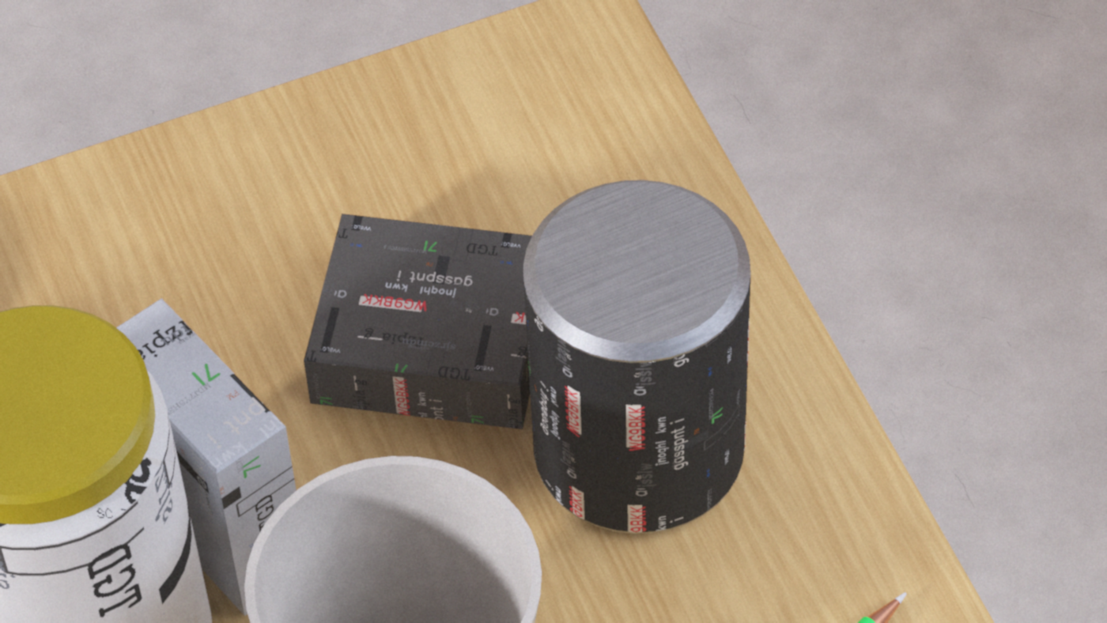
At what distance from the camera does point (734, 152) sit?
2291 mm

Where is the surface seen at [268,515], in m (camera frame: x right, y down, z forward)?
(-0.094, 0.068, 1.089)

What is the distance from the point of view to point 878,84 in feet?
7.626

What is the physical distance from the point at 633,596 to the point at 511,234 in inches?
5.68

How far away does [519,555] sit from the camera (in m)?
1.026

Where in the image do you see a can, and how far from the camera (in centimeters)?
[637, 354], 105.0 centimeters

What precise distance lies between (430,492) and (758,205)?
4.069 ft

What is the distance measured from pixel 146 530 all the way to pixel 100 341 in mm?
60

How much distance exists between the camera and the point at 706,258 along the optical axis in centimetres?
106.9

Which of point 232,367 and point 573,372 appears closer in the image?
point 573,372

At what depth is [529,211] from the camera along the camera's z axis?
122.2 centimetres

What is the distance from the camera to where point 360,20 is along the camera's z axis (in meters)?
2.374

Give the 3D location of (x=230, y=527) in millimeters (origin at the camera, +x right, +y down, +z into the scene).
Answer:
(-106, 71, 1077)

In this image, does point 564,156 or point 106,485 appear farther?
point 564,156

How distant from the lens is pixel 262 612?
39.93 inches

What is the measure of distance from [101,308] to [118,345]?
0.196 metres

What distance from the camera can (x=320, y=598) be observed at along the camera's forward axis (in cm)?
106.3

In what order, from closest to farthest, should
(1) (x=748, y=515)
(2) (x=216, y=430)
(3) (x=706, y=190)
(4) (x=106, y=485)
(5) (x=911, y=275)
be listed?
1. (4) (x=106, y=485)
2. (2) (x=216, y=430)
3. (1) (x=748, y=515)
4. (3) (x=706, y=190)
5. (5) (x=911, y=275)
